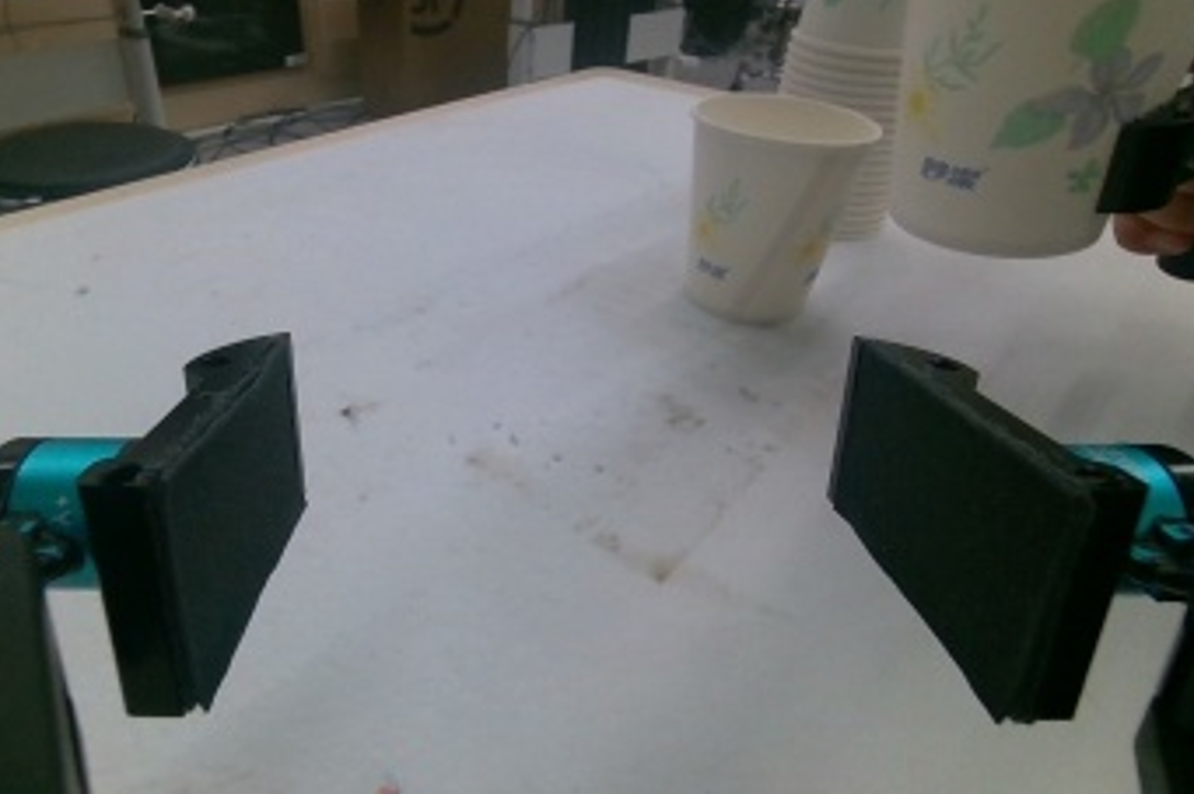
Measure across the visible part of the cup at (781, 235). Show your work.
Actual size ≈ 9.8 cm
Endpoints: (778, 320), (788, 97)
Size in pixels = √((788 − 778)² + (320 − 97)²) = 223 px
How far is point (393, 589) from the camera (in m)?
0.202
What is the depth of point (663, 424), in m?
0.266
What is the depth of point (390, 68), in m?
2.569
